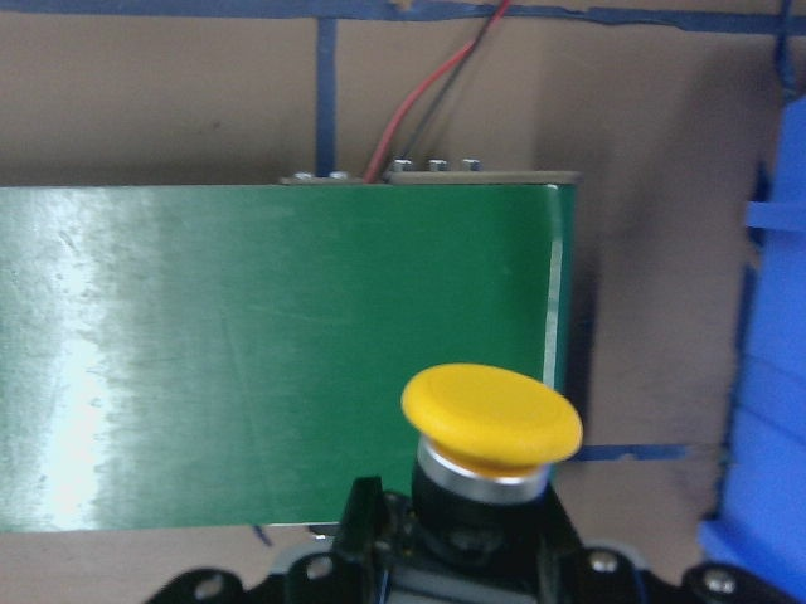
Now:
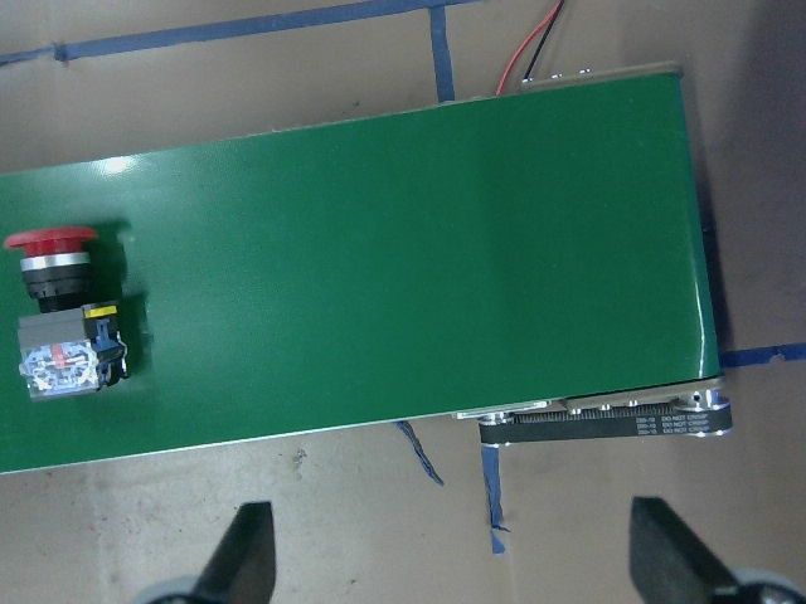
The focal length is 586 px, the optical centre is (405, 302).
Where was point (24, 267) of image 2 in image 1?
out of view
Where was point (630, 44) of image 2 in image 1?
[543, 105]
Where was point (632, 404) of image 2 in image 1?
hidden
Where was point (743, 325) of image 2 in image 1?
[604, 421]
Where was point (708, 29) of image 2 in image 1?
[632, 101]
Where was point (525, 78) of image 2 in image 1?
[418, 128]
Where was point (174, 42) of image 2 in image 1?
out of view
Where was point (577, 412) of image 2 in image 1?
hidden
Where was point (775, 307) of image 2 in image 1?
[638, 408]
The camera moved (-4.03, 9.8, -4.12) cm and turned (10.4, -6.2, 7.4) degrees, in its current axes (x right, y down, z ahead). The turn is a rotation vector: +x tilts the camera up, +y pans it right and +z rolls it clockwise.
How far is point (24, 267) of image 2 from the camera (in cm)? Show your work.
Same point in image 1: out of view, so can't triangulate
Estimated depth ≈ 27.9 cm
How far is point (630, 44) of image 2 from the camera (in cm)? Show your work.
Same point in image 1: (543, 105)
Lens distortion: small
Without the rotation = (543, 105) rotated by (-10.4, 6.2, -7.4) degrees = (584, 194)
Parallax in y = 194 - 44 = 150 px
Pixels from centre = 194 - 302 = -108 px
Depth = (focal length * move down - pixels from centre * move ahead) / parallax = (586 * 9.8 - (-108) * (-4.12)) / 150 = (5742.8 - 444.96) / 150 = 5297.84 / 150 = 35.3 cm
